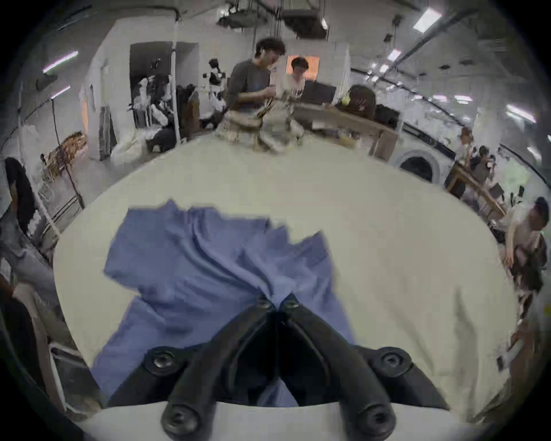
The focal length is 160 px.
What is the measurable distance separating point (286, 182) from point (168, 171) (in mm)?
342

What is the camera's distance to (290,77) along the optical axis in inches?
57.90

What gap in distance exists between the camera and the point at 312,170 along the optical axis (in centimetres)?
48.4

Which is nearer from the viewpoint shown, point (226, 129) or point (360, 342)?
point (360, 342)

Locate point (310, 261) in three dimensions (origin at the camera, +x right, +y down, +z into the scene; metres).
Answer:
(0.053, 0.061, 0.242)

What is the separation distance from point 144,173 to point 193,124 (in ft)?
13.828

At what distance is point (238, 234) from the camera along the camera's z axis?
0.848 ft

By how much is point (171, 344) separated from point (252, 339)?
14.9 centimetres

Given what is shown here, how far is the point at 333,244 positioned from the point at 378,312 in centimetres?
13.9

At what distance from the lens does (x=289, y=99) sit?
1.001 m

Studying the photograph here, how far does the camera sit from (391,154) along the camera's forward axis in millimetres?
991

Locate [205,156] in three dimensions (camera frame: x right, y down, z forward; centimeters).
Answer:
(-22.9, -21.4, 47.9)

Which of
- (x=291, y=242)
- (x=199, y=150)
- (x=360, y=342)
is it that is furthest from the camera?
(x=199, y=150)

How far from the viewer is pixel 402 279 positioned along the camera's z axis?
0.754ft

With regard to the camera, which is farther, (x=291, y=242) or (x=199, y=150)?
(x=199, y=150)

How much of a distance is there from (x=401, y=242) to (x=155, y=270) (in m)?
0.470

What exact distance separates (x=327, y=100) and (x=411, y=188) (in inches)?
42.03

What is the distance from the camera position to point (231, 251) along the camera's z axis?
0.765 ft

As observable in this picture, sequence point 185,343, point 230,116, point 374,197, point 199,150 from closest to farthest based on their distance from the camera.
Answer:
point 185,343, point 374,197, point 199,150, point 230,116

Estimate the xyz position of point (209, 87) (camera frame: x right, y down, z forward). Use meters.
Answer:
(-1.350, -2.713, 2.397)

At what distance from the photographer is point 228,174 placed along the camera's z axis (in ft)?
1.325

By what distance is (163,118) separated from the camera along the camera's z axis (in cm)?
167.8

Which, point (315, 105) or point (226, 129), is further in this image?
point (315, 105)
